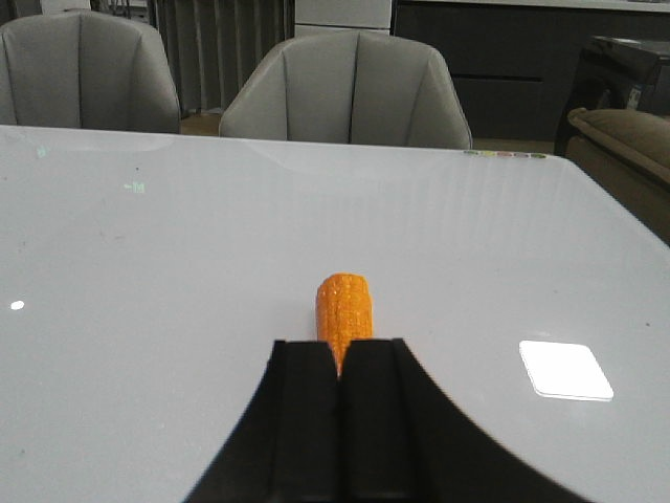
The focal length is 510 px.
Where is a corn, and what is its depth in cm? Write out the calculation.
Location: (342, 298)
Edges: (318, 324), (371, 322)
Size in the image = sqrt((371 - 318)^2 + (324 - 322)^2) = 53 px
Real size: about 3.8 cm
Depth = focal length * real size / size in the image = 510 * 3.8 / 53 = 36.6 cm
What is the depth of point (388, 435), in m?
0.090
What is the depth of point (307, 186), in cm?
71.0
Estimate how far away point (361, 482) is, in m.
0.080
